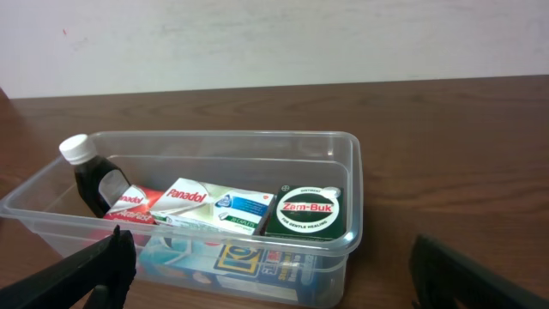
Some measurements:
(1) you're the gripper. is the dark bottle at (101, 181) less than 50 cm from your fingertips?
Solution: Yes
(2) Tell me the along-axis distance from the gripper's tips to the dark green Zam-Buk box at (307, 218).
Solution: ~12.4 cm
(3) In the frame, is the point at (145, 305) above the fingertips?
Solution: No
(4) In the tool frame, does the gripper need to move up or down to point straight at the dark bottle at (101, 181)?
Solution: Down
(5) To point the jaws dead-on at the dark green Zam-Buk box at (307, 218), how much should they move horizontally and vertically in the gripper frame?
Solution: Right: 3.0 cm, down: 8.0 cm
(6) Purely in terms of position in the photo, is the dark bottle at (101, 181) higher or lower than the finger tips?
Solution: Higher
